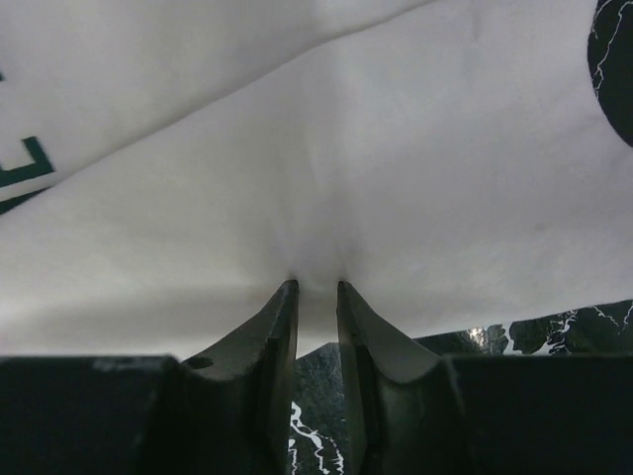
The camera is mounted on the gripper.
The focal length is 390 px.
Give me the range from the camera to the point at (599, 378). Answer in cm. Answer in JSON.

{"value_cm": 3.3}

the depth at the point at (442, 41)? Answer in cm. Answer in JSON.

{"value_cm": 13.1}

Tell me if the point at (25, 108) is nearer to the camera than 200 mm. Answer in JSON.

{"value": true}

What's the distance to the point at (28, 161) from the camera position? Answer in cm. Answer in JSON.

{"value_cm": 12.4}

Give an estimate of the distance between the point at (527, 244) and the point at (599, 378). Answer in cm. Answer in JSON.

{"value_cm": 15.3}

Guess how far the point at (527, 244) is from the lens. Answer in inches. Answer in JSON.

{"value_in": 6.7}

